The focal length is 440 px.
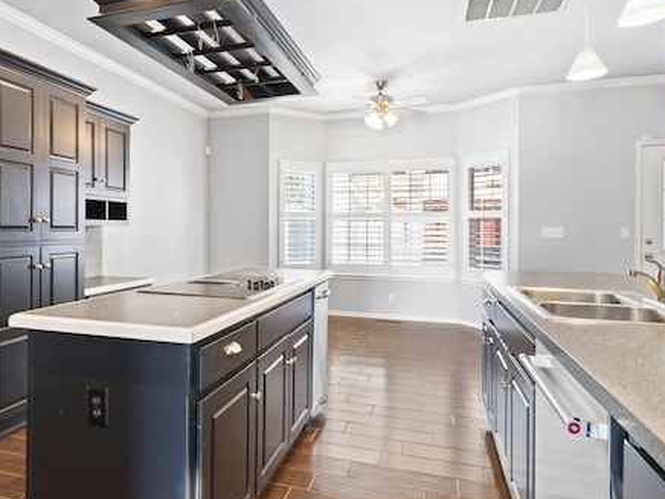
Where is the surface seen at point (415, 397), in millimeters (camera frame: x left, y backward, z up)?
(-615, -3500, -1121)

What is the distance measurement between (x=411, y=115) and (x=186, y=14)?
500cm

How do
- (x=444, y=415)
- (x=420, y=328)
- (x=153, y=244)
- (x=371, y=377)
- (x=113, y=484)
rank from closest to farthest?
(x=113, y=484) → (x=444, y=415) → (x=371, y=377) → (x=153, y=244) → (x=420, y=328)

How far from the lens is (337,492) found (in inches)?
87.9

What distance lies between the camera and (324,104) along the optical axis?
5.77 m

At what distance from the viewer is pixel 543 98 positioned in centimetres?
514

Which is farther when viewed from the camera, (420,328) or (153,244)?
(420,328)

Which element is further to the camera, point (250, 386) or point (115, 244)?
point (115, 244)

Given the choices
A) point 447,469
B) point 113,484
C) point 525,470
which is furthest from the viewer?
point 447,469

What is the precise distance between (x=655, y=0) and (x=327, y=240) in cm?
471

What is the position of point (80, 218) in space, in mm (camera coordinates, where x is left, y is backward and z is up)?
(1832, -3034, 222)

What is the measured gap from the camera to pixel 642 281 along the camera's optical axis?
2978 mm

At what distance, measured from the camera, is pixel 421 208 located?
6.22 meters

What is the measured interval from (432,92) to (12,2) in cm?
424

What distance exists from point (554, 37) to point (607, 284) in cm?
232

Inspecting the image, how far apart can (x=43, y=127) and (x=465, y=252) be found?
195 inches

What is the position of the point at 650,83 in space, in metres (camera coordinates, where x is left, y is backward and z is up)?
(-3.32, -4.94, 1.77)

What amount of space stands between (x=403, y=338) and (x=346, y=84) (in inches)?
117

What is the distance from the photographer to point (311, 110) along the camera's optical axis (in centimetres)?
609

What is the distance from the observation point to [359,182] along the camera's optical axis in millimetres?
6369

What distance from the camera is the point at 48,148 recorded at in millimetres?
2744

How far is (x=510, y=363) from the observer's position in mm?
2079

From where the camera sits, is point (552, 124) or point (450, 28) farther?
point (552, 124)
